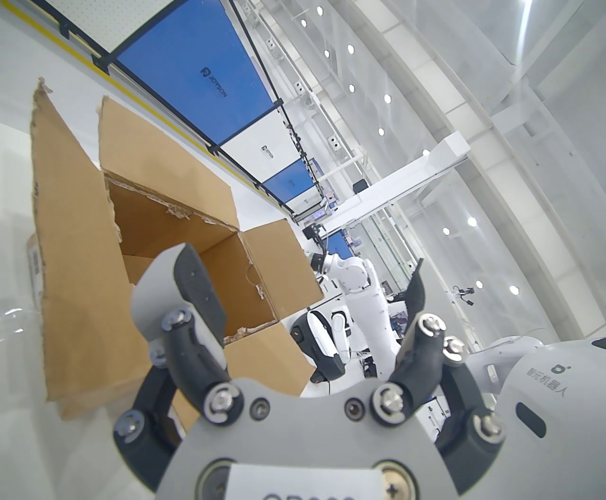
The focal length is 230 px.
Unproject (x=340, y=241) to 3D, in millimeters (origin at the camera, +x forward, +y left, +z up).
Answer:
(6482, -911, 246)

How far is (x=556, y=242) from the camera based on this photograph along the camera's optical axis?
382.3 centimetres

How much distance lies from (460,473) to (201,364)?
0.255 ft

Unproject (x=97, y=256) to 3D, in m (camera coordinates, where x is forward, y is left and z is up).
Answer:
(0.184, 0.181, -0.006)

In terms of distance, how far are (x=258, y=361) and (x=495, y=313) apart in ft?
24.454

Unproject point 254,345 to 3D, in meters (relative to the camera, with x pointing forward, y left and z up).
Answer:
(0.345, 0.084, -0.148)

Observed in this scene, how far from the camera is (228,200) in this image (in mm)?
534

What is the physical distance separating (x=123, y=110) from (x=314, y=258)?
52.5 centimetres

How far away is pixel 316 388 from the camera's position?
226.0 cm

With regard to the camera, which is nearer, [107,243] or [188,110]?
[107,243]

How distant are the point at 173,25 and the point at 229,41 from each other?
1.540 ft

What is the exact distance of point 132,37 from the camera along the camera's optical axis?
1.548 meters

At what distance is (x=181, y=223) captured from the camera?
400 millimetres

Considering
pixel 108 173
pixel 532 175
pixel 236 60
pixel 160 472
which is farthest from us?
pixel 532 175

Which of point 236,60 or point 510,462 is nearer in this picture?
point 510,462

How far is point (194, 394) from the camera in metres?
0.063

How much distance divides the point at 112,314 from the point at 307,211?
18.844 feet

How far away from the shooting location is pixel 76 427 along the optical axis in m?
0.230

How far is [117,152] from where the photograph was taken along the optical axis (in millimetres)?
274

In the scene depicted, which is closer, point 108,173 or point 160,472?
point 160,472

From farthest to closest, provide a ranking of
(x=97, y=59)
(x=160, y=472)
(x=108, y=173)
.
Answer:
(x=97, y=59)
(x=108, y=173)
(x=160, y=472)

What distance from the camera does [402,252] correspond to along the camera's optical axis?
7107 mm

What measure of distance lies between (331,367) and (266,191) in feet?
11.158
